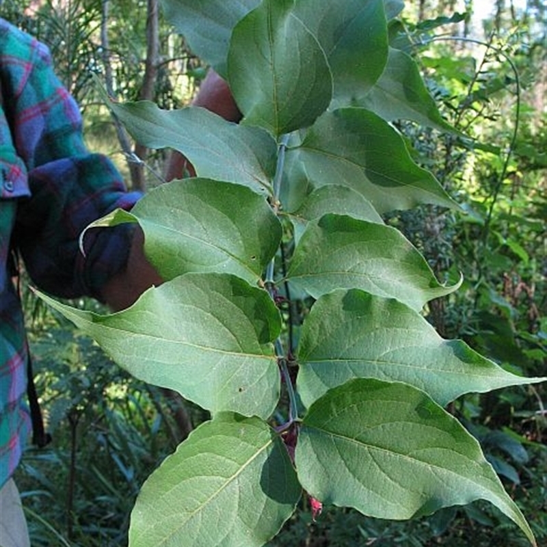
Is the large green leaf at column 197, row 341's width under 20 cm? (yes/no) yes
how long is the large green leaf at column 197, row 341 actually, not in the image 15.5 cm
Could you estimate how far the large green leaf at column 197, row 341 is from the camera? 80.3 cm
